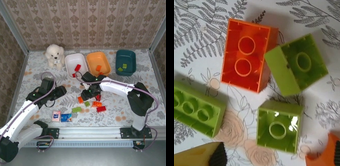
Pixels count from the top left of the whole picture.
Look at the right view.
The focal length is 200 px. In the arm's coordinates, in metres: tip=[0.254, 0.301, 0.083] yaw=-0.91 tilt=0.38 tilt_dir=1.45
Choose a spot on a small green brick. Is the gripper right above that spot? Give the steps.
Small green brick: at (278, 126)
Spot straight below the gripper: (300, 111)
Offset right in the image ≈ -0.017 m
Offset up in the image ≈ -0.014 m
Image right, in the arm's axes = (cos(yaw), sin(yaw)) = (cos(-0.91), sin(-0.91)) = (0.614, -0.790)
Image up, in the arm's axes = (-sin(yaw), cos(yaw)) = (0.790, 0.614)
Move = offset right · image right + offset up · image up = -0.017 · (0.614, -0.790) + (-0.014) · (0.790, 0.614) = (-0.021, 0.005) m
New position = tip + move = (0.254, 0.301) + (-0.021, 0.005) = (0.233, 0.306) m
Distance to move = √((-0.021)² + 0.005²) = 0.022 m
Lined up (within 0.02 m)? 0.022 ≥ 0.02, so no
